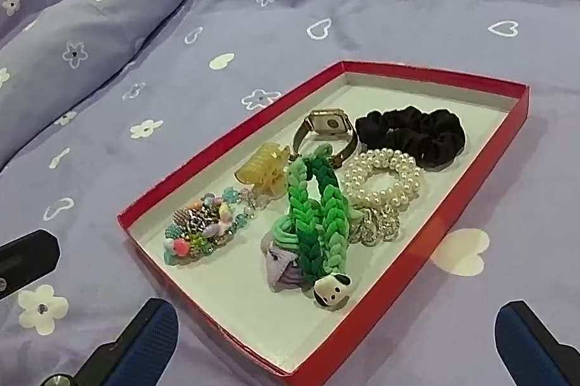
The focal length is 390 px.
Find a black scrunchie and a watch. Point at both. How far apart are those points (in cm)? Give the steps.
Black scrunchie: at (433, 137), depth: about 29.2 cm
Watch: at (326, 123), depth: about 34.2 cm
Gap across the image: about 8.4 cm
Depth gap = 34.2 - 29.2 = 5.0 cm
Total distance = sqrt(gap across the image^2 + depth gap^2) = sqrt(8.4^2 + 5.0^2) = 9.8 cm
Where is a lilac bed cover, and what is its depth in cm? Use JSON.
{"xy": [36, 51], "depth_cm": 47.4}
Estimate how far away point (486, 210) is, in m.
0.233
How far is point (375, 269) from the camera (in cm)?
21.9
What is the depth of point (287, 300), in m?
0.217
